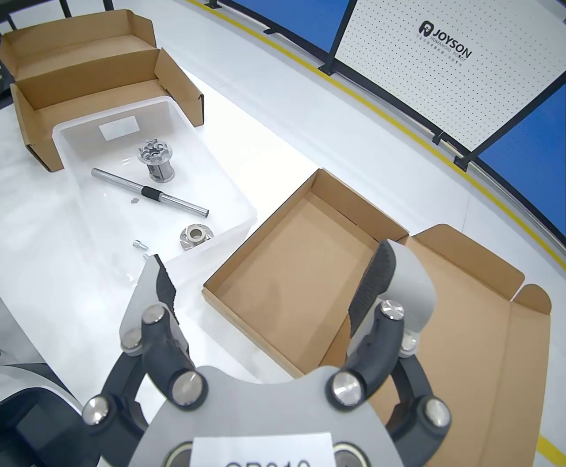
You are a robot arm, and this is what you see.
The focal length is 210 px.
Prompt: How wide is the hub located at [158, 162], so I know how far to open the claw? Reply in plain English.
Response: To grasp the hub located at [158, 162], the gripper must open about 5.3cm.

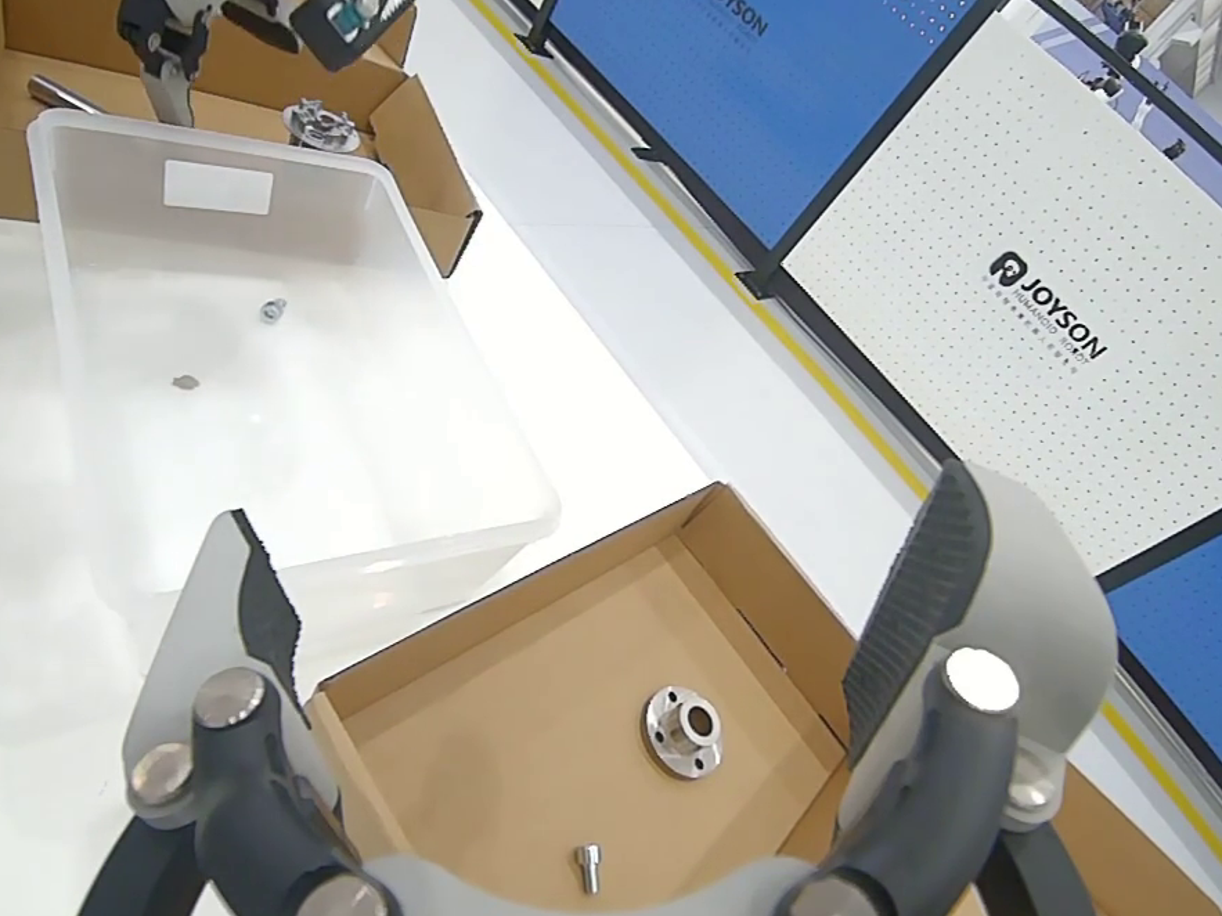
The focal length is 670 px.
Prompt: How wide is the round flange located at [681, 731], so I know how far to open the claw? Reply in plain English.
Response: To grasp the round flange located at [681, 731], the gripper must open about 4.5cm.

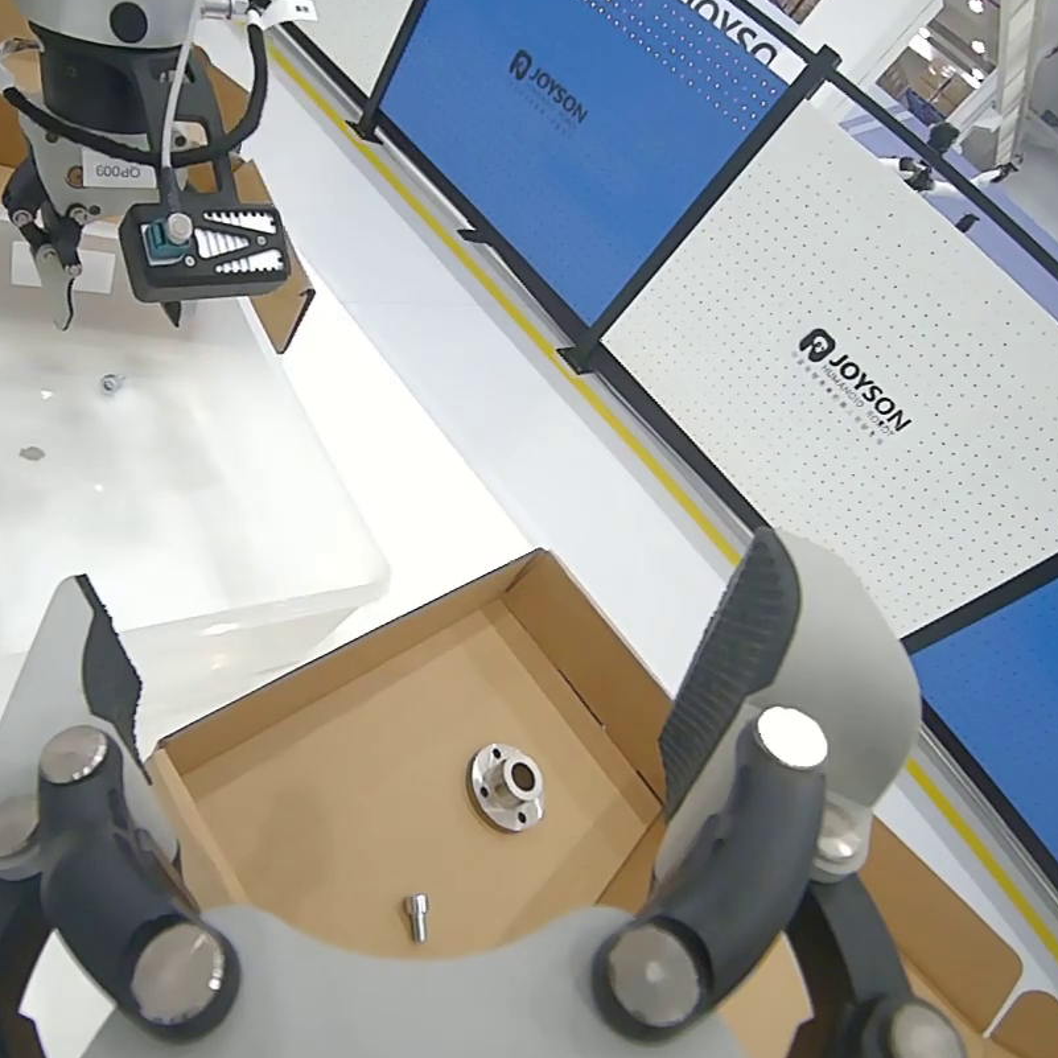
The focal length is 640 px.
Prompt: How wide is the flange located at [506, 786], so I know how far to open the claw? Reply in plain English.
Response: To grasp the flange located at [506, 786], the gripper must open about 4.5cm.

